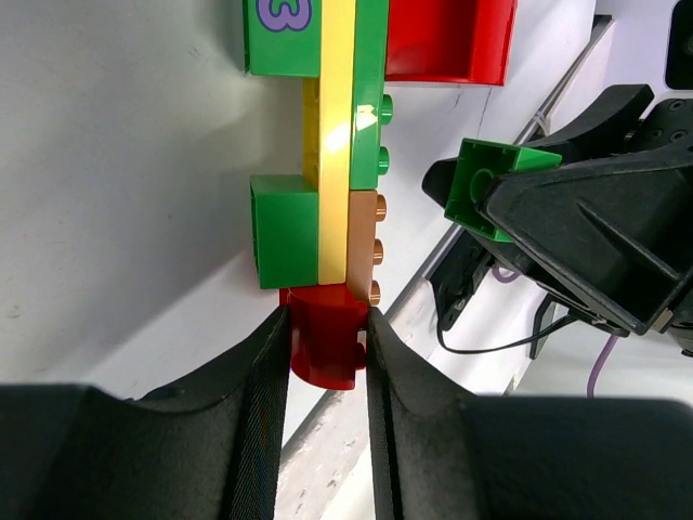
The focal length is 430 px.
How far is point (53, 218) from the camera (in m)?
0.114
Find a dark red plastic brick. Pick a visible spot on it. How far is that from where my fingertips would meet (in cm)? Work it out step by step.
Where the fingertips would meet: pixel (328, 313), depth: about 14.9 cm
Dark red plastic brick: pixel (326, 351), depth: about 13.7 cm
Forward = object depth - fingertip depth = 13.7 - 14.9 = -1.2 cm
Right of the fingertips: about 0.0 cm
Down from the fingertips: about 1.1 cm
Distance = sqrt(forward^2 + right^2 + down^2) = sqrt((-1.2)^2 + 0.0^2 + 1.1^2) = 1.6 cm
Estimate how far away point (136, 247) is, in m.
0.135
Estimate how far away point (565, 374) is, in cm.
110.1
